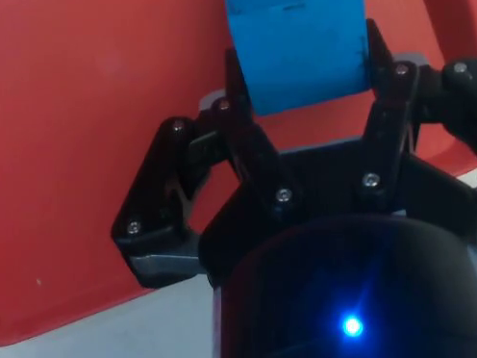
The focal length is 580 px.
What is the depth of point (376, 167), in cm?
14.1
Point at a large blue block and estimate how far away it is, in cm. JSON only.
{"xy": [284, 69], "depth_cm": 20.5}
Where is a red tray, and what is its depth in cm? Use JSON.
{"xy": [70, 30], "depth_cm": 31.3}
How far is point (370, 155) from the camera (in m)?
0.145
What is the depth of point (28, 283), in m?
0.384
